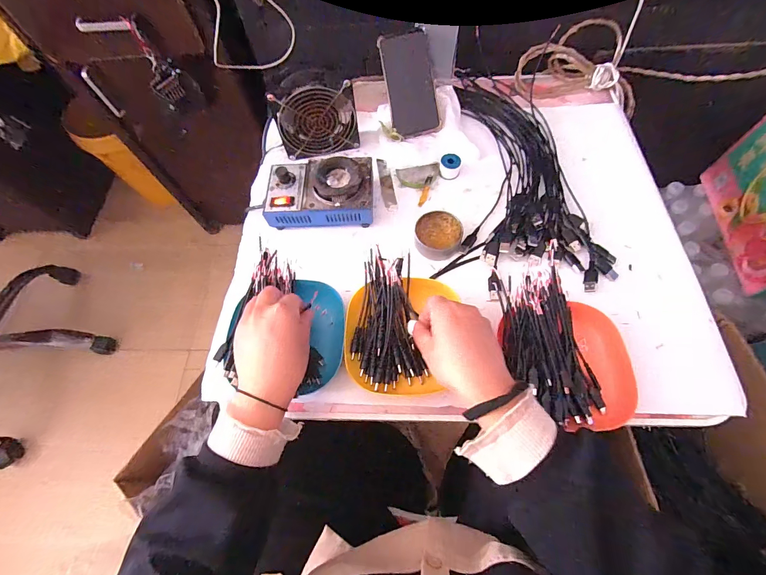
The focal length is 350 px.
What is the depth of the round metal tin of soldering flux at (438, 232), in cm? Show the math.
Edges: (438, 210), (438, 260)
Actual span ≈ 6.9 cm
Span in the image = 260 − 210 = 50 px
Distance = focal length × actual span ÷ span in the image = 350 × 6.9 ÷ 50 = 48.3 cm
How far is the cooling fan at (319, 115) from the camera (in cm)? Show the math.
Edges: (277, 126), (356, 113)
Actual span ≈ 12.1 cm
Span in the image = √((356 − 277)² + (126 − 113)²) = 80 px
Distance = focal length × actual span ÷ span in the image = 350 × 12.1 ÷ 80 = 52.9 cm
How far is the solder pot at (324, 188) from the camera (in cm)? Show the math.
Edges: (265, 194), (373, 191)
Actual span ≈ 15.4 cm
Span in the image = √((373 − 265)² + (194 − 191)²) = 108 px
Distance = focal length × actual span ÷ span in the image = 350 × 15.4 ÷ 108 = 49.9 cm
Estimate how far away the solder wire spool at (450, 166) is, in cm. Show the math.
Edges: (450, 153), (450, 179)
Actual span ≈ 4.0 cm
Span in the image = 179 − 153 = 26 px
Distance = focal length × actual span ÷ span in the image = 350 × 4.0 ÷ 26 = 53.8 cm
